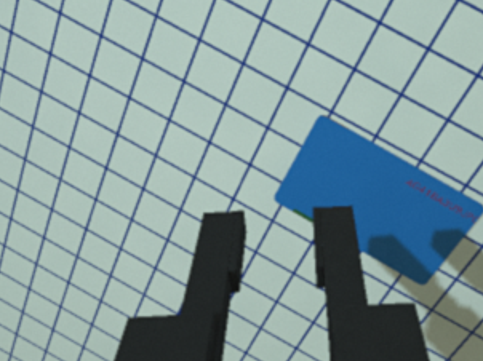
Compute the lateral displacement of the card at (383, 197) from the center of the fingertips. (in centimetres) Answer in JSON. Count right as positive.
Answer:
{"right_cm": 4.6}
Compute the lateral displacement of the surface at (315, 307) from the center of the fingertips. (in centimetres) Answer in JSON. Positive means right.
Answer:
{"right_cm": 1.4}
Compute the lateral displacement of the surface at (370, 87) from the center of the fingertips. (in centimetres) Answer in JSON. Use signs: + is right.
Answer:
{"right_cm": 3.8}
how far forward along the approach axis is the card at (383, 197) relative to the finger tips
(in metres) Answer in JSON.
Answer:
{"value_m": 0.054}
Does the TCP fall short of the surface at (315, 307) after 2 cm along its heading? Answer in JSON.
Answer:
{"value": true}
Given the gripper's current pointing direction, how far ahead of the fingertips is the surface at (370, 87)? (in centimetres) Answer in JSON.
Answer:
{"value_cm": 6.5}
